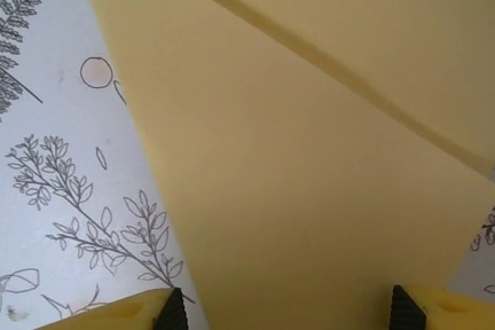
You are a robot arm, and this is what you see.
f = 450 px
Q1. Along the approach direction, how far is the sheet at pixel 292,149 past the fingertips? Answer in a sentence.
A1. For the fingertips to be even with the sheet at pixel 292,149, the arm must advance 1.0in.

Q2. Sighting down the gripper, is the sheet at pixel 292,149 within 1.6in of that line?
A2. Yes

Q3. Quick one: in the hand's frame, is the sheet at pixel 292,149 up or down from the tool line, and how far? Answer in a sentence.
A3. The TCP, moving up or down in the gripper's own frame to center on the sheet at pixel 292,149, needs to go 0.9in up.

